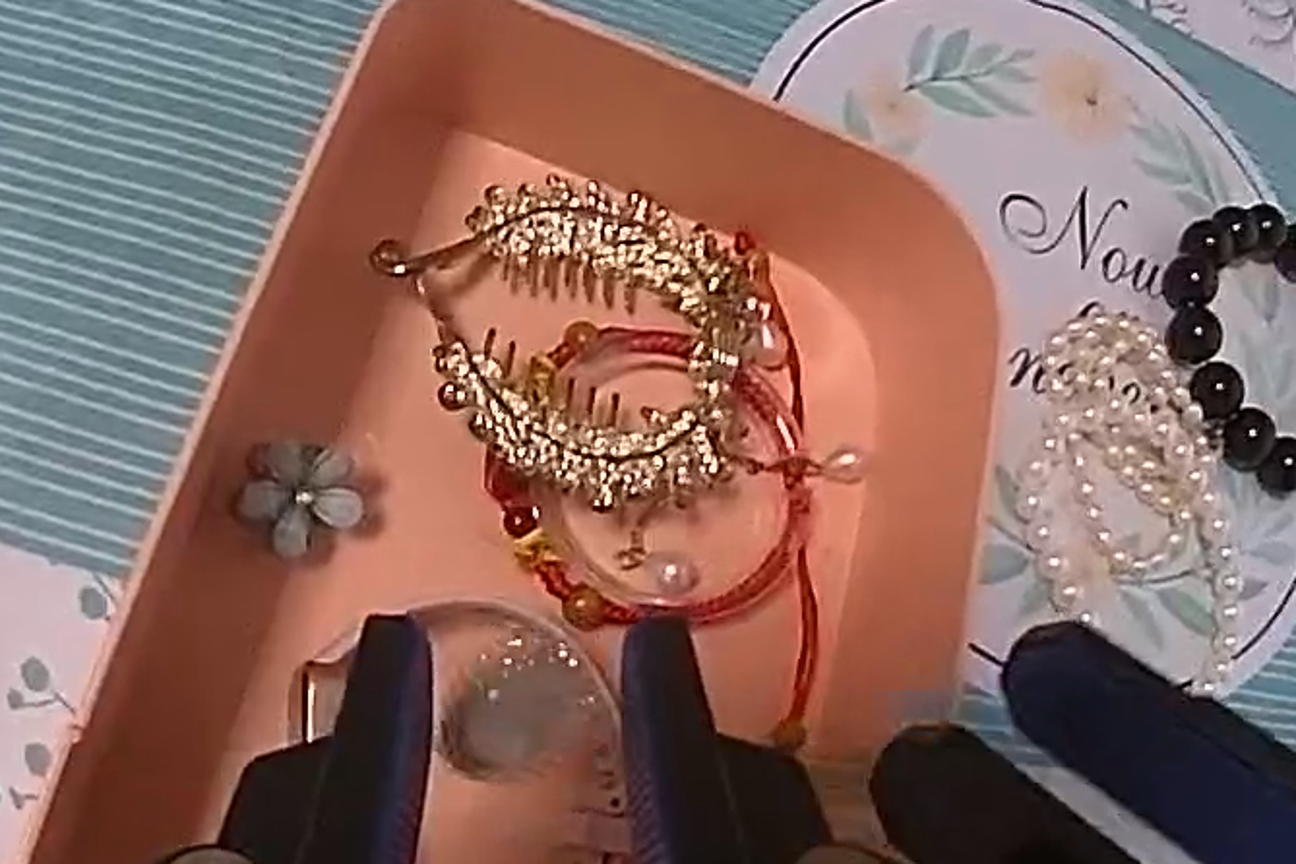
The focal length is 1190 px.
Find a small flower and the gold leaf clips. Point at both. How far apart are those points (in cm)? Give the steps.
Small flower: pixel (303, 494), depth: about 19.8 cm
Gold leaf clips: pixel (595, 450), depth: about 21.3 cm
Difference in the image plane: about 5.0 cm
Depth difference = 21.3 - 19.8 = 1.5 cm
Total distance = sqrt(difference in the image plane^2 + depth difference^2) = sqrt(5.0^2 + 1.5^2) = 5.2 cm
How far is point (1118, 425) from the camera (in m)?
0.262
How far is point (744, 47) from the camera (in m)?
0.280
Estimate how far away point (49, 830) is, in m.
0.141
